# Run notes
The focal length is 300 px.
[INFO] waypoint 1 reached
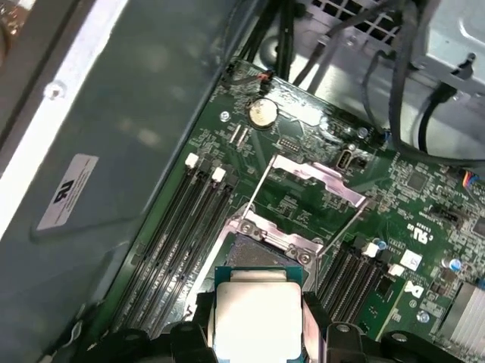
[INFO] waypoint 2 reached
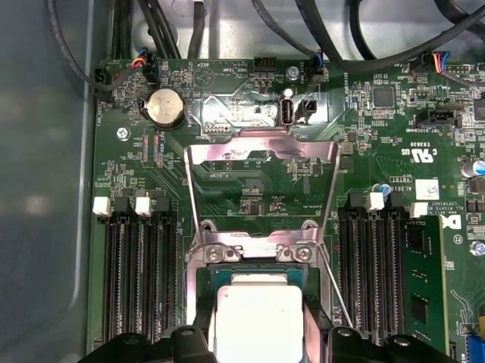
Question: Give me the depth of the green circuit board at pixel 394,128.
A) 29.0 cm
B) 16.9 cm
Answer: B) 16.9 cm

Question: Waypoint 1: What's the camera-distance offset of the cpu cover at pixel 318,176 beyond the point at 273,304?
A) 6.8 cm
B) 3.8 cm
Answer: A) 6.8 cm

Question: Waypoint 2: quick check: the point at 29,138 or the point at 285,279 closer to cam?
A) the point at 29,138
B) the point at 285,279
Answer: A) the point at 29,138

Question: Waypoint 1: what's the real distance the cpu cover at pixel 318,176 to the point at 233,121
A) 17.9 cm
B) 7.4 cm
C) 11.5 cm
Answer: B) 7.4 cm

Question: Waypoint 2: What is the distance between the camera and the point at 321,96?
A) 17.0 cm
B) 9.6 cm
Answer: A) 17.0 cm

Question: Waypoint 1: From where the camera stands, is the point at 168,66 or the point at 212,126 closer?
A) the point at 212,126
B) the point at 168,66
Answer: B) the point at 168,66

